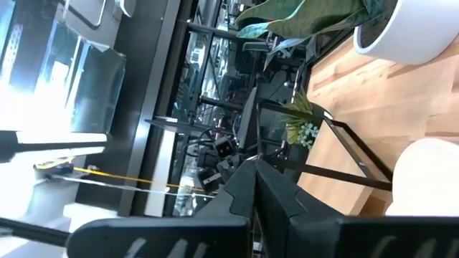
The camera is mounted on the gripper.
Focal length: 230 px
Left or right of the gripper: the white pot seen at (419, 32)?
right
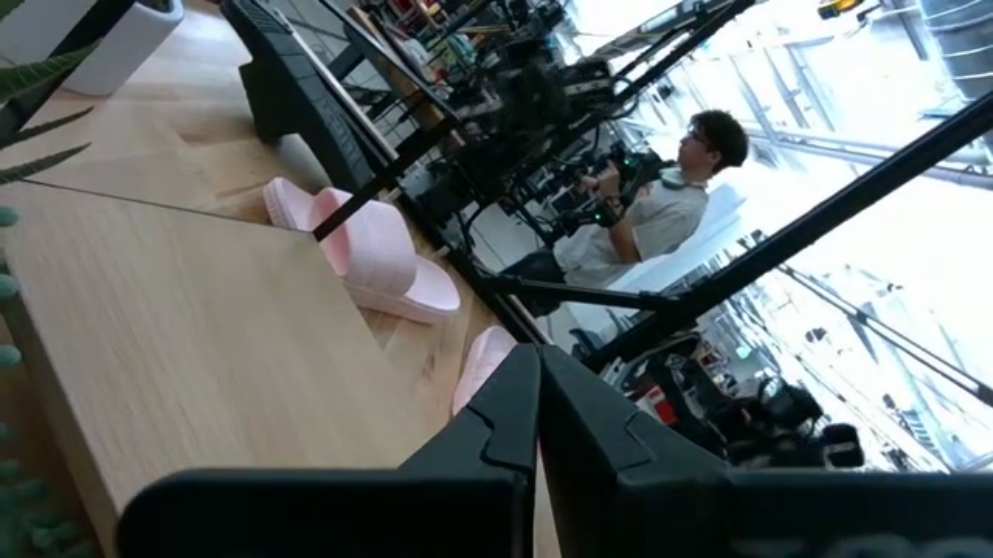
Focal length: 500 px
Left or right of the gripper: the white pot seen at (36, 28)?
left
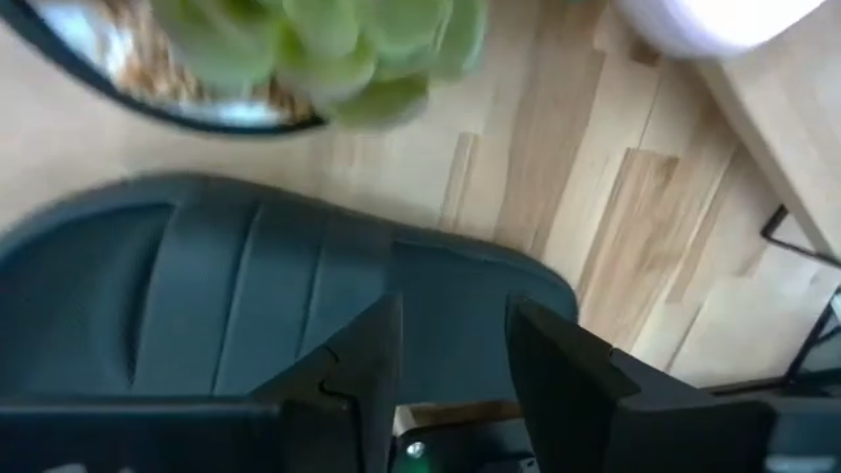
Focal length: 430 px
Left or right of the gripper: the black slide seen at (181, 277)?
left
